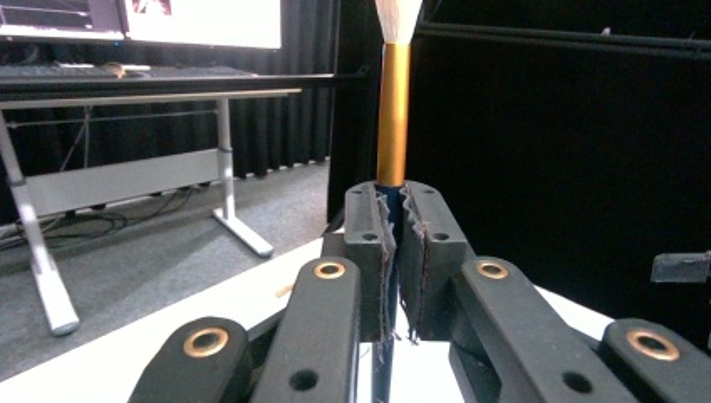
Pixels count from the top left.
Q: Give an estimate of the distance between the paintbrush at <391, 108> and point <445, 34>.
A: about 1.305 m
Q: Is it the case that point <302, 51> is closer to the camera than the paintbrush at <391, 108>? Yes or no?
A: no
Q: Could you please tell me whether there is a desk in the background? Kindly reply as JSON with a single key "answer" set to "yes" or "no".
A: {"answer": "yes"}
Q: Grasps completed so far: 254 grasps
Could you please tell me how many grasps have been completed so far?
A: So far, 254 grasps have been completed.
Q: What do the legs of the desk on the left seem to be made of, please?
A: The desk legs seem to be made of metal.
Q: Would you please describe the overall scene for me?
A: A dark gripper with two jaws is holding an upright brush with pale bristles above a white surface. Behind it on the left is a desk with metal legs and a lit screen, standing on a grey floor. Black curtains and dark panels fill much of the background.
